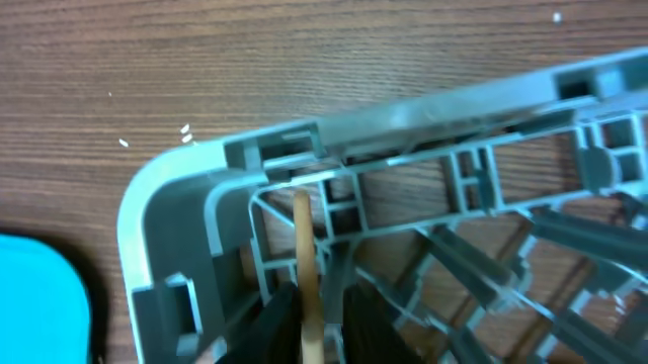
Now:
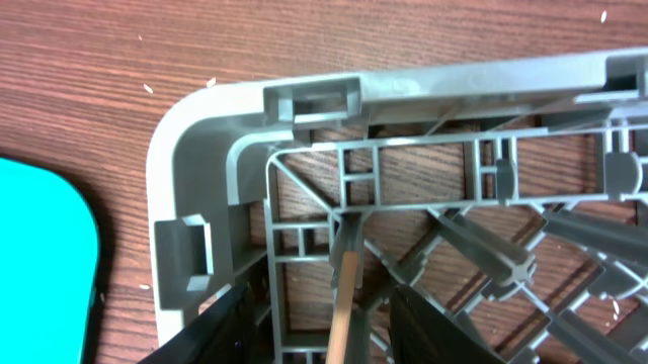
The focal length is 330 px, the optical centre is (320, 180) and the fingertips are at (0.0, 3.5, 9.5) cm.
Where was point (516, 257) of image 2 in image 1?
[500, 277]
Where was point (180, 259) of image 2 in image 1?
[167, 321]
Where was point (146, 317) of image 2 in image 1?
out of view
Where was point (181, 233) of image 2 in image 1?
[165, 294]
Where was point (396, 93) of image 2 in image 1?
[355, 133]
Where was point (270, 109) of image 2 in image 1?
[238, 160]
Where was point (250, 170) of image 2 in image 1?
[231, 215]
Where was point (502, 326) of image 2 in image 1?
[510, 335]
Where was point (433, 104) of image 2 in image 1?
[397, 134]
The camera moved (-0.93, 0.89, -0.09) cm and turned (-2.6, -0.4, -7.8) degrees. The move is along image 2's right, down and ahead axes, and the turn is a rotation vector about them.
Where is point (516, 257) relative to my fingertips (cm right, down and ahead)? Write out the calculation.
Match in image 1: (500, 277)
Lens distortion: small
With the camera's turn undone = (500, 277) rotated by (2.6, 0.4, 7.8) degrees = (487, 285)
Shift in x = 487 - 516 = -29 px
Pixels from centre = 487 - 320 = 167 px
Depth = (focal length * move right - pixels from centre * move ahead) / shift = (330 * (-0.93) - 167 * (-0.09)) / (-29) = (-306.9 - (-15.03)) / (-29) = -291.87 / (-29) = 10.1 cm
Right of the camera = (x - centre x) * depth / focal length = (516 - 320) * 10.1 / 330 = 6.0 cm
Down from the camera = (y - centre y) * depth / focal length = (257 - 180) * 10.1 / 330 = 2.4 cm
From the fingertips = (right, down, depth) - fingertips = (6.0, 2.4, 10.1) - (0.0, 3.5, 9.5) = (6.0, -1.1, 0.6) cm
Would closing now pinch that exact spot? no
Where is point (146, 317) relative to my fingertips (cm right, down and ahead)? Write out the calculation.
Match in image 1: out of view, so can't triangulate
Depth by eye ~ 21.8 cm
Right of the camera ~ -11.7 cm
Down from the camera ~ 9.2 cm
From the fingertips = (right, down, depth) - fingertips = (-11.7, 9.2, 21.8) - (0.0, 3.5, 9.5) = (-11.7, 5.7, 12.3) cm
Would closing now pinch that exact spot? no
